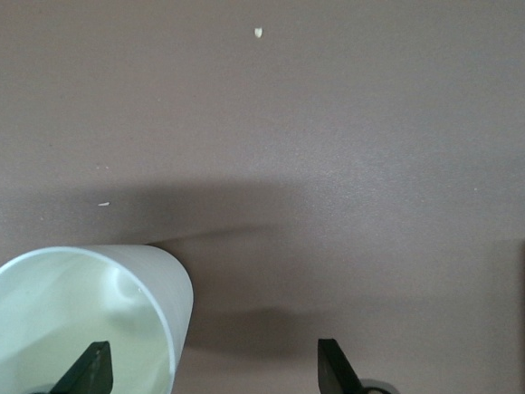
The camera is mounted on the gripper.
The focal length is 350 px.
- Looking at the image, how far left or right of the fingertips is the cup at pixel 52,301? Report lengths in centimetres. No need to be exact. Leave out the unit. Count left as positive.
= 7
